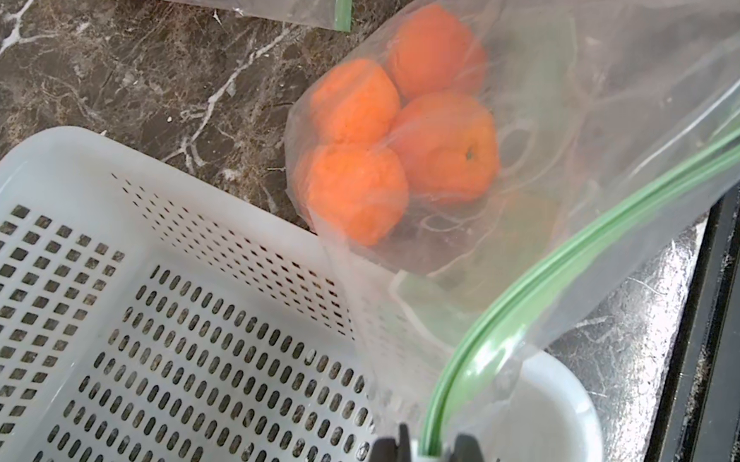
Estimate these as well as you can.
Prompt: How far into the scene is the white basket @ (x=65, y=140), counting from the camera?
Options: 10.1 cm | 14.4 cm | 20.4 cm | 29.0 cm
Response: 29.0 cm

Prompt: Can you tell how far the worktop @ (x=116, y=63) is from the camera?
Options: 25.0 cm | 14.3 cm | 44.0 cm
Response: 44.0 cm

Prompt: How far does the camera sit from the surface at (x=682, y=415)?
Options: 51.8 cm | 28.7 cm | 93.6 cm
Response: 28.7 cm

Prompt: Estimate how far the surface at (x=321, y=211) lies from the surface at (x=682, y=415) in the physical scene.
Options: 25.3 cm | 14.0 cm
Response: 25.3 cm

Prompt: What depth would a depth sensor at the camera report for the surface at (x=66, y=267)?
Options: 33.5 cm | 58.9 cm
Response: 33.5 cm

Prompt: what depth is the surface at (x=217, y=425) at
Options: 32.8 cm | 55.5 cm
Response: 32.8 cm

Prompt: What's the depth to the surface at (x=205, y=76)?
Options: 42.0 cm | 74.3 cm
Response: 42.0 cm

Prompt: Give me the range from the camera to the surface at (x=229, y=313).
Options: 90.9 cm | 56.7 cm | 35.3 cm | 145.8 cm
Response: 35.3 cm

